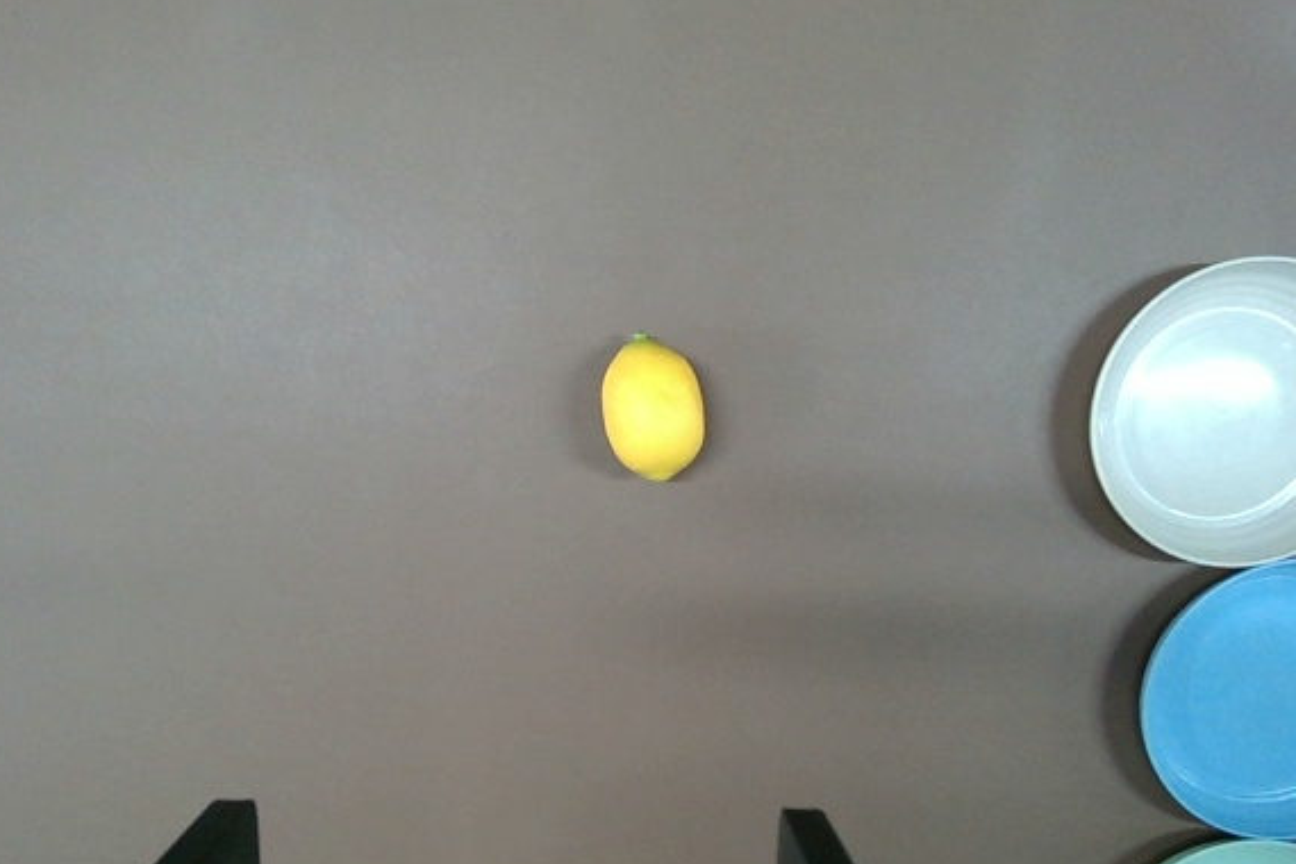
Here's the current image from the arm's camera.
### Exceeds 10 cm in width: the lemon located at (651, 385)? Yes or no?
No

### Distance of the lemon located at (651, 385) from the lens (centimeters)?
Looks like 53.0 cm.

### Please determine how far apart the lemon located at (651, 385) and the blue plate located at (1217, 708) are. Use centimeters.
About 45.6 cm apart.

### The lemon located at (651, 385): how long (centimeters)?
Around 8.6 cm long.

